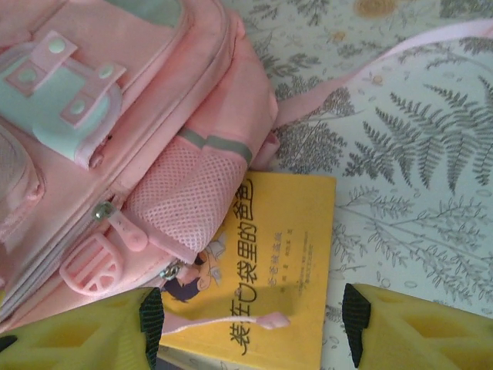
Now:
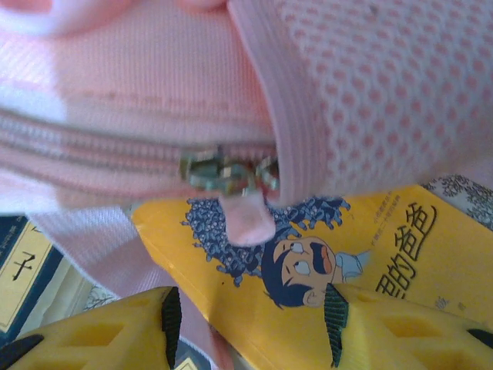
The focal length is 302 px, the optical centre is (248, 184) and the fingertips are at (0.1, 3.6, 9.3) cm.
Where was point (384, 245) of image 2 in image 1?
[230, 222]
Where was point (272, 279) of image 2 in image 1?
[173, 287]
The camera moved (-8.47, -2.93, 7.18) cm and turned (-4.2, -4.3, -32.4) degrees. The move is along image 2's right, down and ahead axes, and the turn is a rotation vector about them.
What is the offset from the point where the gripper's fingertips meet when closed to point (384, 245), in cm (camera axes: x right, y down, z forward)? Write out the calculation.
Match in image 1: (230, 222)
Lens distortion: small
Corrected for the turn = (230, 222) rotated by (4.2, 4.3, 32.4) degrees = (240, 192)
Disparity in x = 240 − 384 = -144 px
Pixels from centre = 240 − 248 = -8 px
Depth = (focal length × move right − pixels from centre × move ahead) / disparity = (302 × (-8.47) − (-8) × 7.18) / (-144) = (-2557.94 − (-57.44)) / (-144) = -2500.5 / (-144) = 17.4 cm
Right of the camera = (x − centre x) × depth / focal length = (384 − 248) × 17.4 / 302 = 7.8 cm
Down from the camera = (y − centre y) × depth / focal length = (245 − 184) × 17.4 / 302 = 3.5 cm
From the fingertips = (right, down, depth) − fingertips = (7.8, 3.5, 17.4) − (0.1, 3.6, 9.3) = (7.7, -0.1, 8.1) cm
Would the fingertips close on that exact spot? no
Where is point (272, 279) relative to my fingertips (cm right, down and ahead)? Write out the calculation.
Match in image 1: (173, 287)
Lens distortion: small
Corrected for the turn = (173, 287) rotated by (4.2, 4.3, 32.4) degrees = (161, 215)
Disparity in x = 161 − 272 = -111 px
Pixels from centre = 161 − 248 = -87 px
Depth = (focal length × move right − pixels from centre × move ahead) / disparity = (302 × (-8.47) − (-87) × 7.18) / (-111) = (-2557.94 − (-624.66)) / (-111) = -1933.28 / (-111) = 17.4 cm
Right of the camera = (x − centre x) × depth / focal length = (272 − 248) × 17.4 / 302 = 1.4 cm
Down from the camera = (y − centre y) × depth / focal length = (279 − 184) × 17.4 / 302 = 5.5 cm
From the fingertips = (right, down, depth) − fingertips = (1.4, 5.5, 17.4) − (0.1, 3.6, 9.3) = (1.3, 1.9, 8.1) cm
Would the fingertips close on that exact spot? no
